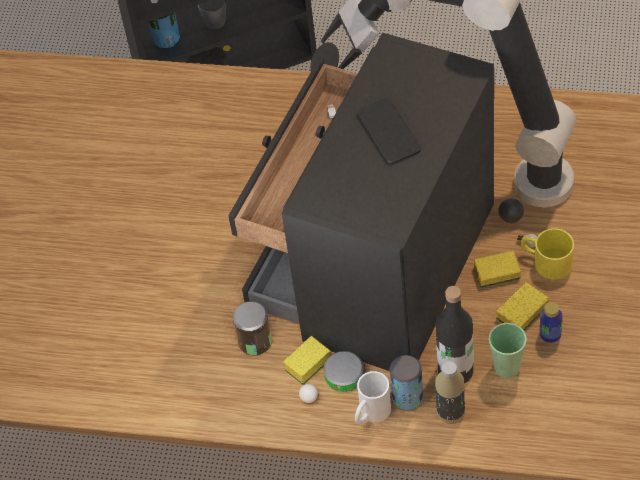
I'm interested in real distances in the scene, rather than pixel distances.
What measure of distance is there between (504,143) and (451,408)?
75.5 centimetres

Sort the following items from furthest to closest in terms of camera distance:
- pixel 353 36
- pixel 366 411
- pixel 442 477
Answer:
1. pixel 442 477
2. pixel 353 36
3. pixel 366 411

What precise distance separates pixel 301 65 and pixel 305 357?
1.76 meters

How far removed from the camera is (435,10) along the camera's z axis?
548.6cm

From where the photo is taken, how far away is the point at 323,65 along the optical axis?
388.5cm

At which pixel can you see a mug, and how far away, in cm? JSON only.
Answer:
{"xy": [552, 253], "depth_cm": 397.2}

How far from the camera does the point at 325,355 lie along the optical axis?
3830 millimetres

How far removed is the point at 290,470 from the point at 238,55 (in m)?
1.41

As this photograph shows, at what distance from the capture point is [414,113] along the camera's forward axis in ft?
11.91

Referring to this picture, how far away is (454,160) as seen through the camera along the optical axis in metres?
3.61

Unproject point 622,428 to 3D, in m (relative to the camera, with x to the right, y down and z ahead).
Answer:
(0.625, 0.390, 3.712)

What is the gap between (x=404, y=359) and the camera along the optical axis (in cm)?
370.7

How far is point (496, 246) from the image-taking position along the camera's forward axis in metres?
4.00

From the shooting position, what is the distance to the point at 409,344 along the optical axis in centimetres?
372.4

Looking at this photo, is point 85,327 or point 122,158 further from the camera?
point 122,158

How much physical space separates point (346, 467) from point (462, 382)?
1.02 metres

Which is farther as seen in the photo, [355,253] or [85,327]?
[85,327]

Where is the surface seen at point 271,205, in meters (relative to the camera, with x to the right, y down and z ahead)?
(-0.101, -0.072, 3.748)
